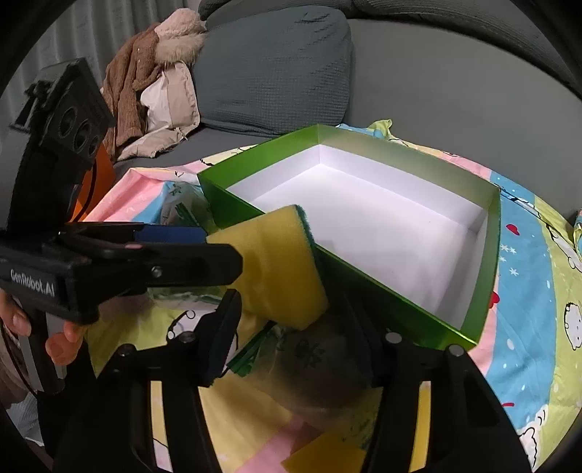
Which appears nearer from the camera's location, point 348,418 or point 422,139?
point 348,418

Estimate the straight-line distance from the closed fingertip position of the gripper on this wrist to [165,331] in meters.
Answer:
0.126

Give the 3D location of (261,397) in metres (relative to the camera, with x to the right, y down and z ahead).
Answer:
(-0.021, 0.110, 0.125)

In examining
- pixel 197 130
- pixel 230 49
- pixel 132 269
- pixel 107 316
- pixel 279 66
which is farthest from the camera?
pixel 197 130

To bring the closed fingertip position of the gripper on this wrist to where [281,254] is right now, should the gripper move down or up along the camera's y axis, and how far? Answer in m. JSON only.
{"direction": "up", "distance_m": 0.029}

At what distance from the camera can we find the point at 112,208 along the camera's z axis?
0.931ft

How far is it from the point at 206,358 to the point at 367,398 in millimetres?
76

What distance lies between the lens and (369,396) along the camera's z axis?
3.23 inches

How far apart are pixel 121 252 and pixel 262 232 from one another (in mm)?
63

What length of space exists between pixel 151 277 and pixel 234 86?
1.656 feet

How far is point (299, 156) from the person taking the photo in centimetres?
31.2

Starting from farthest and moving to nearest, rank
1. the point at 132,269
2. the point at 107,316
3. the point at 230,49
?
the point at 230,49 → the point at 107,316 → the point at 132,269

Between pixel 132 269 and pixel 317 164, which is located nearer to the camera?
pixel 132 269

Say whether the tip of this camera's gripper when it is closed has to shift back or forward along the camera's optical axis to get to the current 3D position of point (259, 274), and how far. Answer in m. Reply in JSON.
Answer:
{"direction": "back", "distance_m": 0.020}

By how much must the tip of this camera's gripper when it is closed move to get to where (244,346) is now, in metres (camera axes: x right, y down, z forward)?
(-0.033, 0.038, 0.009)

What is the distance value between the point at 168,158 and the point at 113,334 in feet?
1.371

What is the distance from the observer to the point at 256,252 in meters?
0.107

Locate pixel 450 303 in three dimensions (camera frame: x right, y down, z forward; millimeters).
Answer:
(140, 58, 155)

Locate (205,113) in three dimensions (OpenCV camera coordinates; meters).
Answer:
(-0.238, -0.342, 0.515)

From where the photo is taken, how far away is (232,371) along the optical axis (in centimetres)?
12.6

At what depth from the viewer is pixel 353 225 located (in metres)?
0.242

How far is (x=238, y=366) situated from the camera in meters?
0.127

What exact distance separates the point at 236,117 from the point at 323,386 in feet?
1.714

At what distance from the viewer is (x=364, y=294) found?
116 millimetres

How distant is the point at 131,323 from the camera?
0.169m

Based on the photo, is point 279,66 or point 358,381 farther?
point 279,66

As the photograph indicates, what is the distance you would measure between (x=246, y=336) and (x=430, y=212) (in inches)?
9.88
